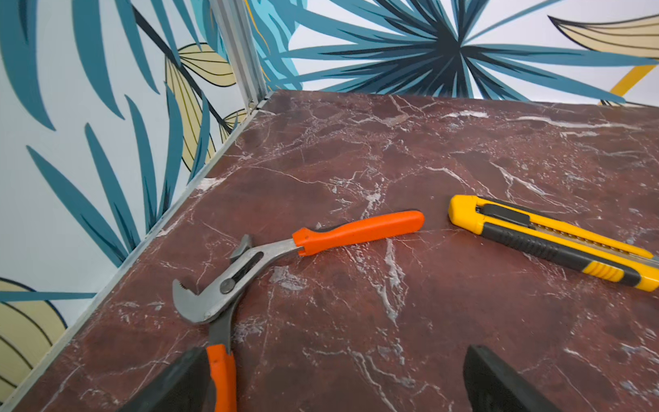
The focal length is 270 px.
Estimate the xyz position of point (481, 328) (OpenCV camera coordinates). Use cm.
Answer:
(10.1, 7.6, 17.9)

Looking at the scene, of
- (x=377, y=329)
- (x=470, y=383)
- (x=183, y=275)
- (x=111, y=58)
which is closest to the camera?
(x=470, y=383)

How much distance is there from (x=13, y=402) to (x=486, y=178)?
1.312 feet

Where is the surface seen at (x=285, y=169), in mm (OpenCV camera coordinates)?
(-49, -38, 305)

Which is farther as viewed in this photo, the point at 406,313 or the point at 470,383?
the point at 406,313

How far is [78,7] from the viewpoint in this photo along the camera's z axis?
0.778 ft

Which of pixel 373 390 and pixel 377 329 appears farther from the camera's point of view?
pixel 377 329

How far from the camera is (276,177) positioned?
297mm

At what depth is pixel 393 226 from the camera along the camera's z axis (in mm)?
221

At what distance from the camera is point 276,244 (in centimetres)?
22.2

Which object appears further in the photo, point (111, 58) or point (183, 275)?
point (111, 58)

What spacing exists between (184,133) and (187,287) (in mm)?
224

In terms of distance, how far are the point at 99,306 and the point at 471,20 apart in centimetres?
47.4

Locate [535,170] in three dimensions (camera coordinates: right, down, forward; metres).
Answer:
(0.204, -0.033, 0.265)

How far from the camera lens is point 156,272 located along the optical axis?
233 mm

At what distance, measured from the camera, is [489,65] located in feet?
1.166

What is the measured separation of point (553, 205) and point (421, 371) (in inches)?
7.24

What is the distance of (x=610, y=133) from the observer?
0.944 ft

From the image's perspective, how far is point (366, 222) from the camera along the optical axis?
221mm

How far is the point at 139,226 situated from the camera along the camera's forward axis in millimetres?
319

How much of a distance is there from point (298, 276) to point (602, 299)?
215 millimetres

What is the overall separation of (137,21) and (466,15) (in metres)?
0.374

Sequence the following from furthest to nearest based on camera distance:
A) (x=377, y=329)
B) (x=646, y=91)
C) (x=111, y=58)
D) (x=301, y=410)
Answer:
1. (x=646, y=91)
2. (x=111, y=58)
3. (x=377, y=329)
4. (x=301, y=410)
